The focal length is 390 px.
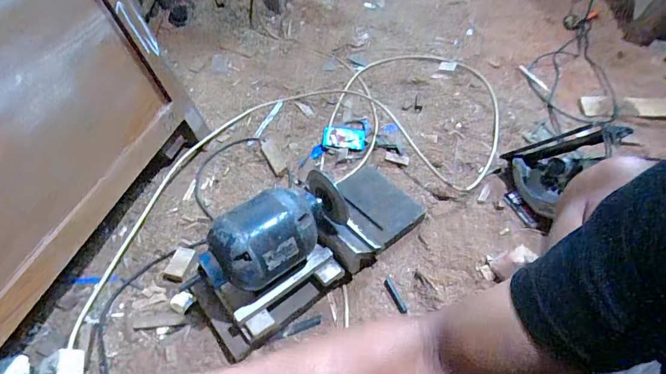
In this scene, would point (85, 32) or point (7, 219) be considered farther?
point (85, 32)

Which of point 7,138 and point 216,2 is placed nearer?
point 7,138

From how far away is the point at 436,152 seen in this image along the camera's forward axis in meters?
1.069

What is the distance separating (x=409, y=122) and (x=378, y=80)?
0.797ft

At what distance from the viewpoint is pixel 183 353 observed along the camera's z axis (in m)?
0.710

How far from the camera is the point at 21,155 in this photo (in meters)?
0.674

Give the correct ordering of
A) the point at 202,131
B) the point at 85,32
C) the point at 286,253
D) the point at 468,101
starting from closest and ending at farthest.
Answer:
the point at 286,253 → the point at 85,32 → the point at 202,131 → the point at 468,101

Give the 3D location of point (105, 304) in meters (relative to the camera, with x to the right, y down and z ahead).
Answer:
(-0.443, 0.229, 0.759)

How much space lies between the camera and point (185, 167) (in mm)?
1005

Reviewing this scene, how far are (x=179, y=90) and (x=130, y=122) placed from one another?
169mm

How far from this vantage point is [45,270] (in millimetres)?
728

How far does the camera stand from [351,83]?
4.185ft

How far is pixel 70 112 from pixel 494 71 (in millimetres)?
1229

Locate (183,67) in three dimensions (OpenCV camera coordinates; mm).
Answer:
(-507, -405, 1323)

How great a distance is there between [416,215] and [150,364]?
1.993 ft

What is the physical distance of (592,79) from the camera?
1324 millimetres

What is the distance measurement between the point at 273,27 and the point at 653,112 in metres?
1.304

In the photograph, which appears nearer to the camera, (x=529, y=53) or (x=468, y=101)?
(x=468, y=101)

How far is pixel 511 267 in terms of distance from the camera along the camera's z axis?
82.9 cm

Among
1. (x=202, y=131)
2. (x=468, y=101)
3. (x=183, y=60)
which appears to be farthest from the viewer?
(x=183, y=60)

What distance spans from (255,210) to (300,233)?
0.274 feet

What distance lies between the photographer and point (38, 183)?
28.00 inches

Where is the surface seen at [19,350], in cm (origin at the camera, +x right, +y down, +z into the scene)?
(-55.7, 29.1, 69.2)
